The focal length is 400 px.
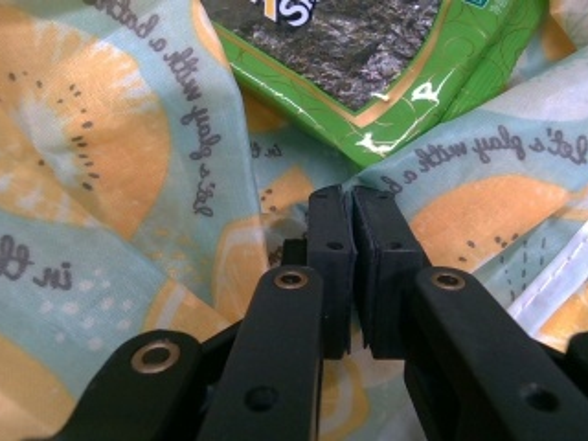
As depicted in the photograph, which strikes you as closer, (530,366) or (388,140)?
(530,366)

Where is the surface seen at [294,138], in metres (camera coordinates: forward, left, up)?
(0.125, 0.000, 0.025)

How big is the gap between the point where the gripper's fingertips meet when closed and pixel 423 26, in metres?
0.069

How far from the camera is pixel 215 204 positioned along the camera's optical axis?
0.114 m

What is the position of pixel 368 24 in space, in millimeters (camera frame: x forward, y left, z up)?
(117, -22, 58)

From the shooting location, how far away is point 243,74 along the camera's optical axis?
113 millimetres

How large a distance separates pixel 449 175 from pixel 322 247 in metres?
0.049

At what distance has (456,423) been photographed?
59 millimetres

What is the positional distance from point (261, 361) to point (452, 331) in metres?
0.027

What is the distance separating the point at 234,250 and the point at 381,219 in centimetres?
4.5

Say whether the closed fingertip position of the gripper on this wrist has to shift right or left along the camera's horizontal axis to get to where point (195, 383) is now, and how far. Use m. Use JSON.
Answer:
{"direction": "left", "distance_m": 0.031}

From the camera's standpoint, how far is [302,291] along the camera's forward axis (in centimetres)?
6.7

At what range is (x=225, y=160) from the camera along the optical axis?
11.2 cm

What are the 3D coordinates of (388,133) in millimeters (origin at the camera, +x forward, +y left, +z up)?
(111, -27, 25)

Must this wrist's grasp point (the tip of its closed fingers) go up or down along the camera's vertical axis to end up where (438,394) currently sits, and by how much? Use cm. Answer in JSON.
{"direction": "down", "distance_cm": 2.1}

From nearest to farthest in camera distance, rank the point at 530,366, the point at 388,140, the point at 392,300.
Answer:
the point at 530,366 → the point at 392,300 → the point at 388,140

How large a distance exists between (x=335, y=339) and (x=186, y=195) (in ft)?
0.197

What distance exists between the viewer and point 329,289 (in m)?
0.080

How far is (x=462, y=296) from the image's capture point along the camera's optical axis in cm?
6.4

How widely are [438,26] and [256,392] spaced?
4.50 inches

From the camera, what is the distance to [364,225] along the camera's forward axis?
3.32 inches

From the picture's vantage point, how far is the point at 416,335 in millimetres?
71

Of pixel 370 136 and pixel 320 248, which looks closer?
pixel 320 248

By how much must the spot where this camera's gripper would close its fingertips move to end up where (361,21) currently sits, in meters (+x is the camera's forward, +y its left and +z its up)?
(0.004, -0.002, 0.067)

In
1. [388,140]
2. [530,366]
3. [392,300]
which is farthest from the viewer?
[388,140]

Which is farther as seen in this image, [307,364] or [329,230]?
[329,230]
